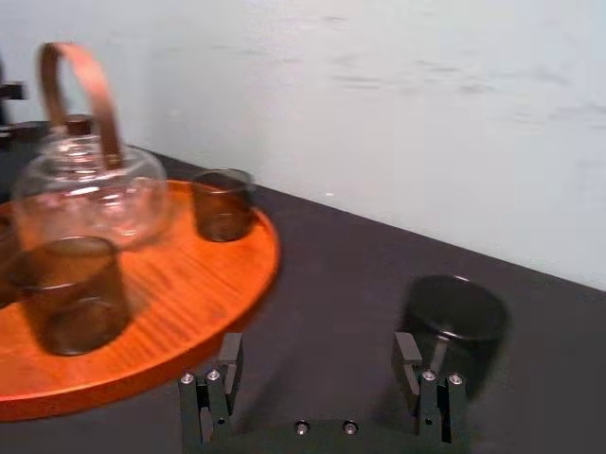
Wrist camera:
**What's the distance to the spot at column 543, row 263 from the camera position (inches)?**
15.7 in

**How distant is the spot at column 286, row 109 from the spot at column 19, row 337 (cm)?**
38.1 cm

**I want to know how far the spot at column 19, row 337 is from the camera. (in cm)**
27.4 cm

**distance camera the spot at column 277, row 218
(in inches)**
18.7 in

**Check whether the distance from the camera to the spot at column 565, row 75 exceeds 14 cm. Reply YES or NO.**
YES

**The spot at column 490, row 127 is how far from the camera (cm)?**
37.7 cm

